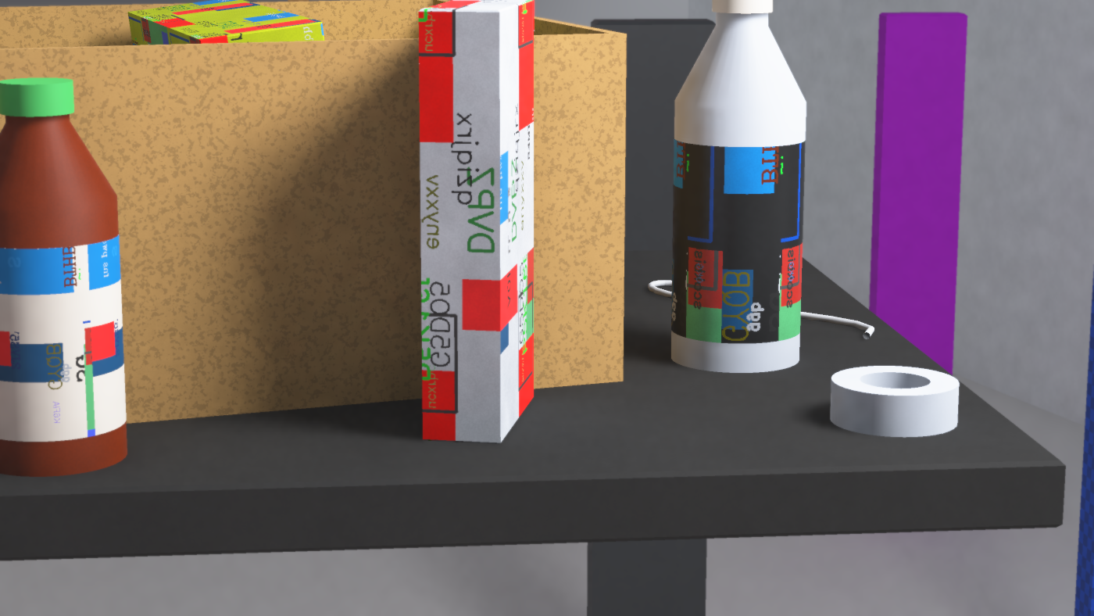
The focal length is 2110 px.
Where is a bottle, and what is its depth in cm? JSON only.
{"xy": [57, 291], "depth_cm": 85.7}
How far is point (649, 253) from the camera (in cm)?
138.4
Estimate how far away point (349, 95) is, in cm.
96.2
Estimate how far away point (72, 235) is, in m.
0.86
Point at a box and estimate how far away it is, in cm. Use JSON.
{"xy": [477, 216], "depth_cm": 90.2}
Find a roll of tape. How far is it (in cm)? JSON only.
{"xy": [894, 401], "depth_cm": 93.2}
